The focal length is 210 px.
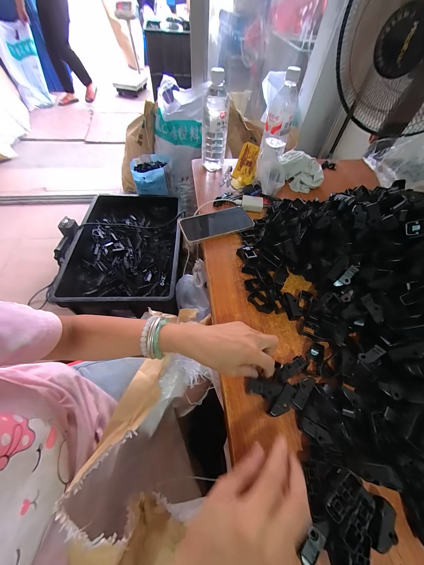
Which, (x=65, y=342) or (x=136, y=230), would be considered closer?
(x=65, y=342)

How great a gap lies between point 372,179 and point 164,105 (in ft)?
3.484

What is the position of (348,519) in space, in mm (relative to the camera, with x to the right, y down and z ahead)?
(140, 243, 204)

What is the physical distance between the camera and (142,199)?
103.1cm

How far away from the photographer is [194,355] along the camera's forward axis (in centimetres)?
26.1

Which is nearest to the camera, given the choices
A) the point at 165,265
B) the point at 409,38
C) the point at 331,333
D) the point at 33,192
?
the point at 331,333

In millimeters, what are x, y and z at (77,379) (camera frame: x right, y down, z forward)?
(-234, 170, 358)

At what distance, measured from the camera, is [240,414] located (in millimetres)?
278

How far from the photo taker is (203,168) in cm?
63.6

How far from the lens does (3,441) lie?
0.190 meters

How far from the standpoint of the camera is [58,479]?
9.88 inches

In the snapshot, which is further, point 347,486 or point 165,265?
point 165,265

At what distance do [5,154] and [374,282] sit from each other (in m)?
2.610

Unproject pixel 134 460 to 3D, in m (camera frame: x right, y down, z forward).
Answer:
(-0.135, 0.311, 0.354)

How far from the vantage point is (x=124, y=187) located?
1508 mm

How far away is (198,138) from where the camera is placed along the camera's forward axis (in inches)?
39.41

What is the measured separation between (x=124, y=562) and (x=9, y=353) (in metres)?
0.298

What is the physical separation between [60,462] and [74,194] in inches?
66.43

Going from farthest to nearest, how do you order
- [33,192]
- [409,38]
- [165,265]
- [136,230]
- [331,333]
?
[33,192]
[136,230]
[165,265]
[409,38]
[331,333]

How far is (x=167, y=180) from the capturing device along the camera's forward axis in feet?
3.335

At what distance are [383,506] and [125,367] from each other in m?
0.442

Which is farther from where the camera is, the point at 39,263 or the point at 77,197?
the point at 77,197

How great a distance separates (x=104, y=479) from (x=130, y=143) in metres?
1.441
